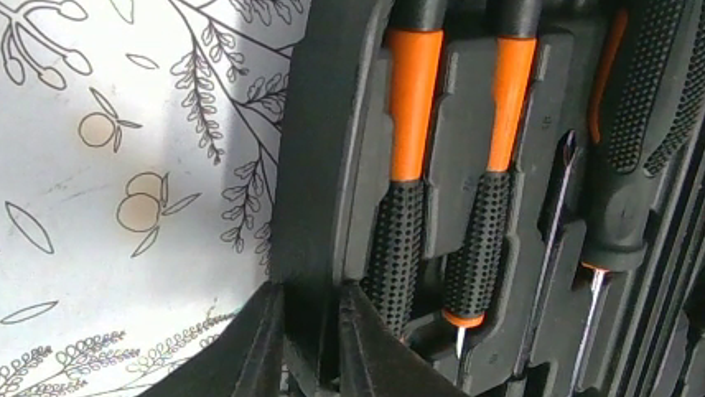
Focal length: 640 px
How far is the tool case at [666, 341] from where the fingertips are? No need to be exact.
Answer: 178 millimetres.
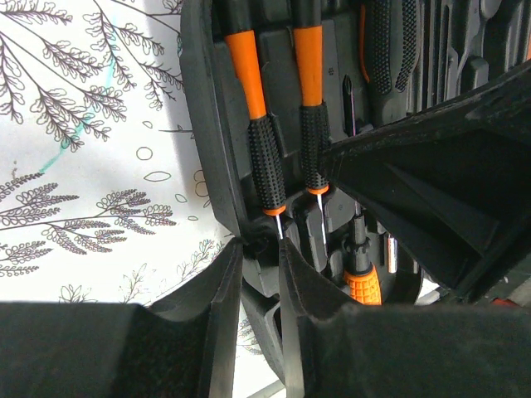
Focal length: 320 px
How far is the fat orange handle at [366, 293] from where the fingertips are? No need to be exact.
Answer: 104 millimetres.
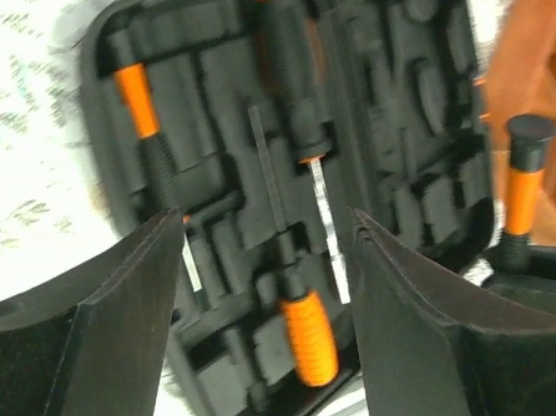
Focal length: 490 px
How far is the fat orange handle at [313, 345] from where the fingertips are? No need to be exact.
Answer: 168 millimetres.
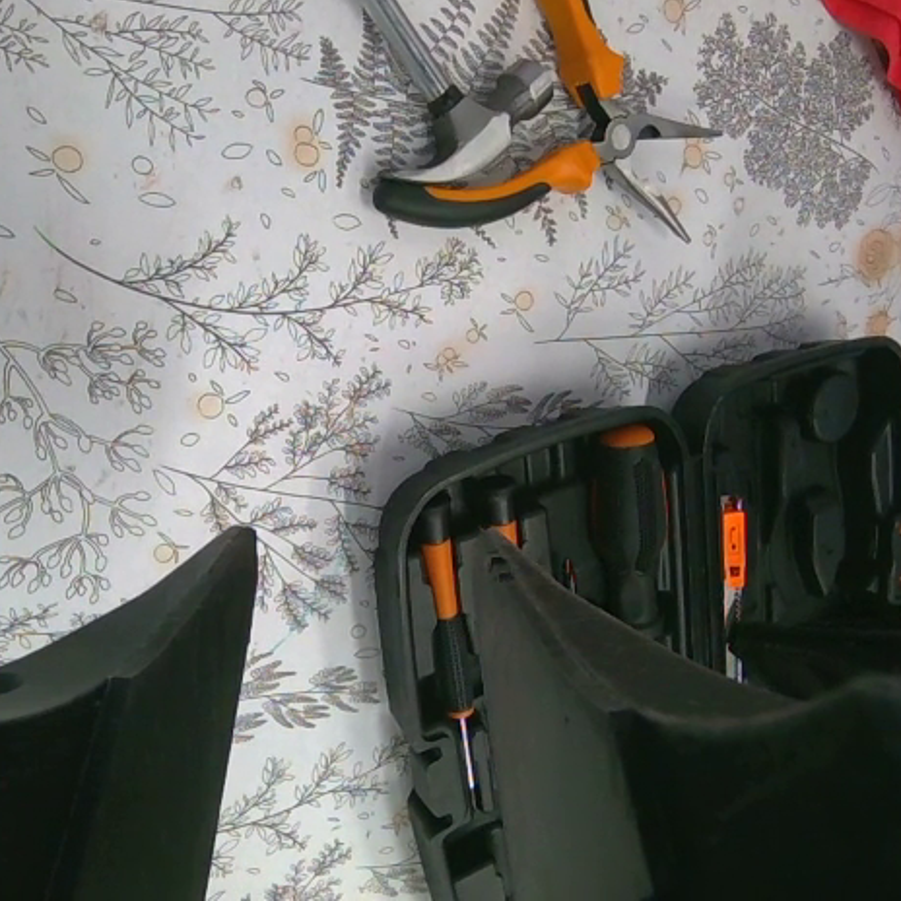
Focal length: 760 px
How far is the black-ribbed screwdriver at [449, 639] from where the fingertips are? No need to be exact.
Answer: 156 millimetres.
